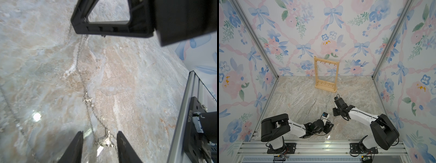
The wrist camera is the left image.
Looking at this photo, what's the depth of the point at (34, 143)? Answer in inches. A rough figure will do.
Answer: The distance between the lens and the point at (34, 143) is 3 in.
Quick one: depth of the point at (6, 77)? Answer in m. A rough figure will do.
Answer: Measured from the camera, the point at (6, 77) is 0.08 m away.
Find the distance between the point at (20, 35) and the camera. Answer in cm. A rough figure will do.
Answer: The point at (20, 35) appears at a camera distance of 11 cm.
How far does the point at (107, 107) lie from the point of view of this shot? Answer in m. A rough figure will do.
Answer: The range from the camera to the point at (107, 107) is 0.13 m.
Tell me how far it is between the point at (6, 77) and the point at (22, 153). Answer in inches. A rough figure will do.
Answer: The straight-line distance between the point at (6, 77) and the point at (22, 153) is 3 in.
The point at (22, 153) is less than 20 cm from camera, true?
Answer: yes
